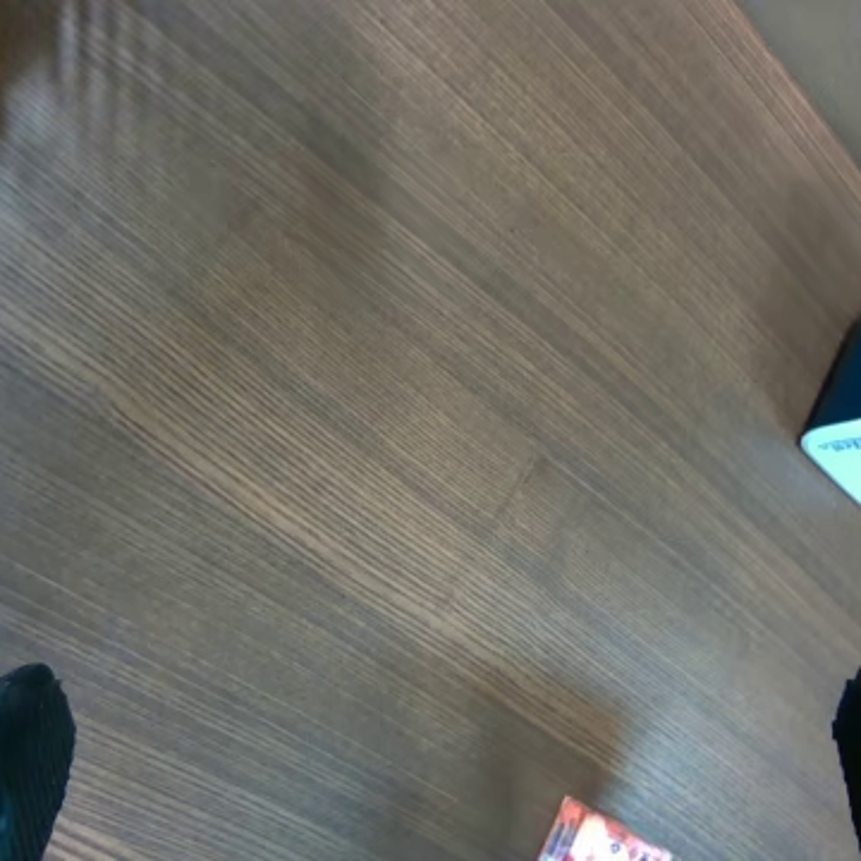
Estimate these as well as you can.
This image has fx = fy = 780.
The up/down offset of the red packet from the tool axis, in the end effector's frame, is 25.4 centimeters down.
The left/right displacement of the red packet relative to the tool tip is 5.6 centimeters to the right.
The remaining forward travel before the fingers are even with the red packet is 17.5 centimeters.
